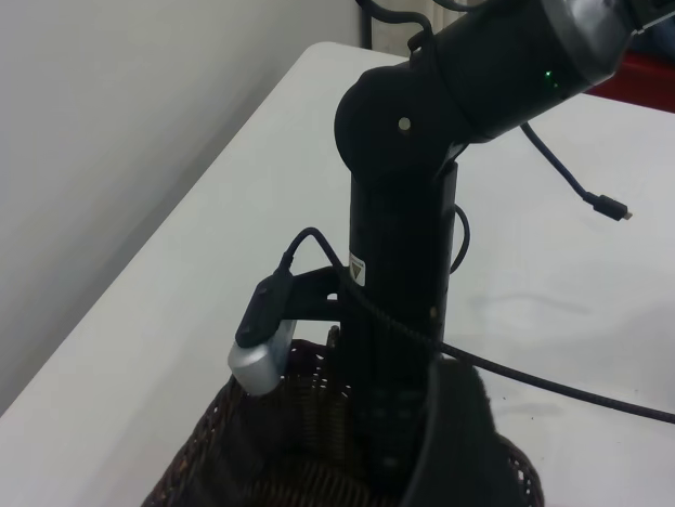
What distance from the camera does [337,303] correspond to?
43.3cm

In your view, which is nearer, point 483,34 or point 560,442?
point 483,34

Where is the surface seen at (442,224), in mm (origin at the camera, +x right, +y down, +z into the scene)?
(60, -16, 376)

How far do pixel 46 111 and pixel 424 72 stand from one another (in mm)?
497

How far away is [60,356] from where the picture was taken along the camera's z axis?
2.188 ft

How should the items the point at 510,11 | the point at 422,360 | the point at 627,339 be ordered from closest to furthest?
the point at 510,11 → the point at 422,360 → the point at 627,339

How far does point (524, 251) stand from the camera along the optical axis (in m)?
0.686

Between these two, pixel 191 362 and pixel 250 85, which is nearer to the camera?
pixel 191 362

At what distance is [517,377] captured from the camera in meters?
0.574

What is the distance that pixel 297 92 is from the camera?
0.896 m

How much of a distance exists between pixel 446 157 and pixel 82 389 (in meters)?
0.458

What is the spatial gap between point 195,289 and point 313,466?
0.258m

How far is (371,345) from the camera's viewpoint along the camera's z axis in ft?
1.390

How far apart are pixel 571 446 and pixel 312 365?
0.232 m

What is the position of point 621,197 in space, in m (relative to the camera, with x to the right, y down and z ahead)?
(0.306, -0.060, 0.721)

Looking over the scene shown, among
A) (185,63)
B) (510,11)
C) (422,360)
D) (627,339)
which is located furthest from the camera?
(185,63)

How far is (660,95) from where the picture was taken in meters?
1.344

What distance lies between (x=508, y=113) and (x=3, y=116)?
51.5 centimetres

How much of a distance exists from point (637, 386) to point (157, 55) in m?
0.637

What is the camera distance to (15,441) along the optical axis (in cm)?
61.0

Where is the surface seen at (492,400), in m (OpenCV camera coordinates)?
(0.136, 0.129, 0.583)

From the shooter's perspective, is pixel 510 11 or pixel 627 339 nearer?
pixel 510 11

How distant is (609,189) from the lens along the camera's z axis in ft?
2.394
